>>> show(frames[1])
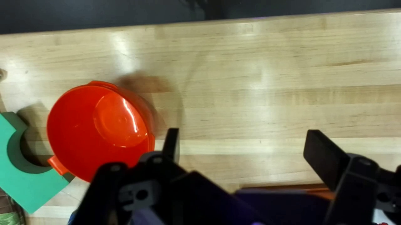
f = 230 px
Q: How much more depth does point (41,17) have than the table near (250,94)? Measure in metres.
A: 0.841m
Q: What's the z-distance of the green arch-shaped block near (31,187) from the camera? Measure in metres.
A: 0.352m
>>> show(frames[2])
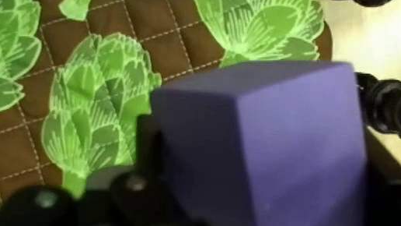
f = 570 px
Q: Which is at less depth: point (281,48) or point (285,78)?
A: point (285,78)
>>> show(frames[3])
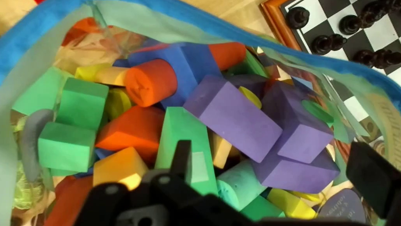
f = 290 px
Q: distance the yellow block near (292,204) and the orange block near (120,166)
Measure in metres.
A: 0.168m
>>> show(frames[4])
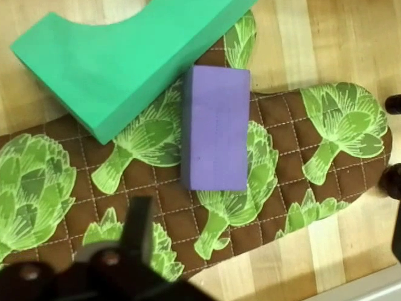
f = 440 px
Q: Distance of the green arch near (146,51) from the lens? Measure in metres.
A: 0.273m
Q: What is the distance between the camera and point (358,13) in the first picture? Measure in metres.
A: 0.298m
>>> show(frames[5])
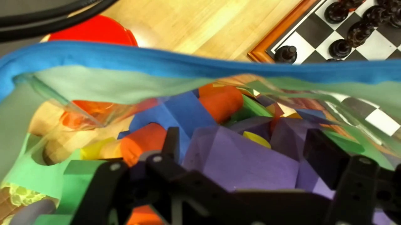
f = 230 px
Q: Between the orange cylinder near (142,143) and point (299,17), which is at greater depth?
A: point (299,17)
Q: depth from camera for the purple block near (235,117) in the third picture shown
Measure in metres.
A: 0.226m
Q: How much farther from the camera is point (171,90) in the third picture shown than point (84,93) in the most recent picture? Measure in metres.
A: 0.144m
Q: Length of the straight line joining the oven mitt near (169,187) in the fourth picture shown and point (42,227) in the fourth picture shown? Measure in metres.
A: 0.089m
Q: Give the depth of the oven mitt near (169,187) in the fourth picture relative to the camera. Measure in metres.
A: 0.311m
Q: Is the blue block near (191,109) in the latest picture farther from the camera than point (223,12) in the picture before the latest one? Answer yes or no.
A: no
